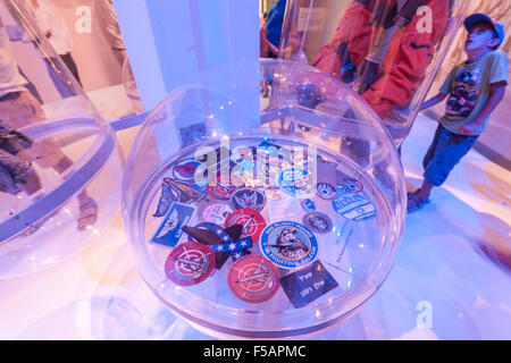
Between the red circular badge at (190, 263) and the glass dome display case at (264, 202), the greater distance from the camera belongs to the glass dome display case.
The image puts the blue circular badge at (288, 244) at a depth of 19.1 inches.
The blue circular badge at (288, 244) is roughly 3.7 inches across.
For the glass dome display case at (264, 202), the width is 20.0 inches.
